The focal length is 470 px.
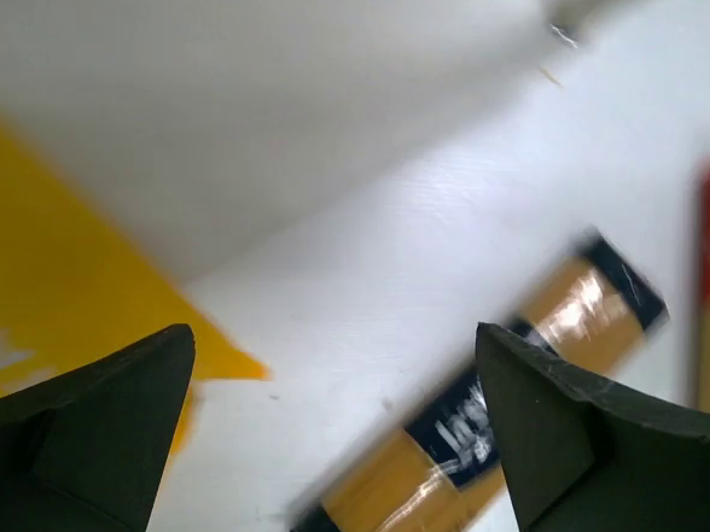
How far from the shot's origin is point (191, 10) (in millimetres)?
279

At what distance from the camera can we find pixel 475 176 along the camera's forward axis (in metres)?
0.32

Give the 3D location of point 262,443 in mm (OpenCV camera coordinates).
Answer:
(-54, 104, 273)

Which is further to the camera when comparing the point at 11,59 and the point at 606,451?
the point at 11,59

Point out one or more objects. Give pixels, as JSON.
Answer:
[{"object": "golden-brown pack", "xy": [487, 444]}]

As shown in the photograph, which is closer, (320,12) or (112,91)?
(112,91)

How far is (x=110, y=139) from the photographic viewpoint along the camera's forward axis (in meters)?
0.26

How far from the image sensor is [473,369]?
0.29m

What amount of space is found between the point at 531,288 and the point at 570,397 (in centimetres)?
25.0

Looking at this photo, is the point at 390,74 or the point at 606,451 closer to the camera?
the point at 606,451

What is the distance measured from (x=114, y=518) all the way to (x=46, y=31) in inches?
10.58

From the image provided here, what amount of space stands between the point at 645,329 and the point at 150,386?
31.3cm

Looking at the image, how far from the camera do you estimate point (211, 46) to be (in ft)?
0.92

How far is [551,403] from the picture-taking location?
9.5cm

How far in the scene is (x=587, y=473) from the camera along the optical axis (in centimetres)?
8.0

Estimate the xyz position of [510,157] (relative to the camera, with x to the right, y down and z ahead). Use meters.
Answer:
(0.106, -0.074, 0.325)

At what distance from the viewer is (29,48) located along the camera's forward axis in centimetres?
25.5

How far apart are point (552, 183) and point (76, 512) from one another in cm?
32.8
